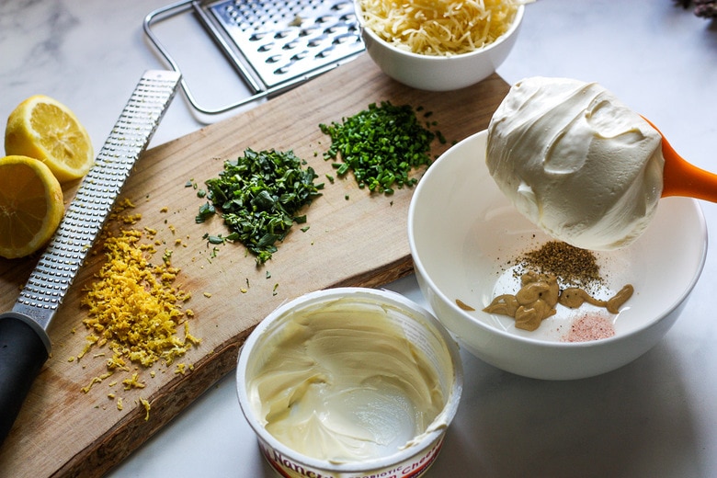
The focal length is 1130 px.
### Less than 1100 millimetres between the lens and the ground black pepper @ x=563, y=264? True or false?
True.

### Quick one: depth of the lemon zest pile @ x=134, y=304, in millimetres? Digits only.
631

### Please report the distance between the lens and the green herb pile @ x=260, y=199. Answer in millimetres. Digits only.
676

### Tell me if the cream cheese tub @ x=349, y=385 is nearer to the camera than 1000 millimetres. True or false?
True.

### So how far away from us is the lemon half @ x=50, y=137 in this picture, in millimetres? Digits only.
695

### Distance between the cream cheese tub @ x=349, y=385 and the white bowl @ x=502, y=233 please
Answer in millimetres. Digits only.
137

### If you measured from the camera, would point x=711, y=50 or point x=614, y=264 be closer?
point x=614, y=264

